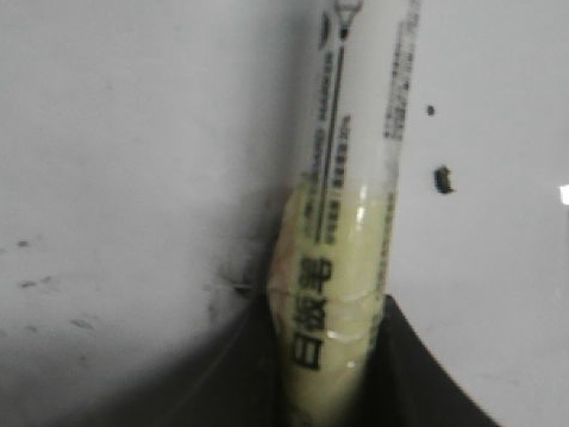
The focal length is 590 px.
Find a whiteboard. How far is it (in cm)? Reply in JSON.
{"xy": [125, 64], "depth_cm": 11.8}
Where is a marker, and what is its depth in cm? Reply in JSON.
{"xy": [326, 284], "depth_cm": 9.4}
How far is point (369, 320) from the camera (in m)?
0.10
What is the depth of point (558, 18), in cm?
14.0
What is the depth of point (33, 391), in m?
0.12
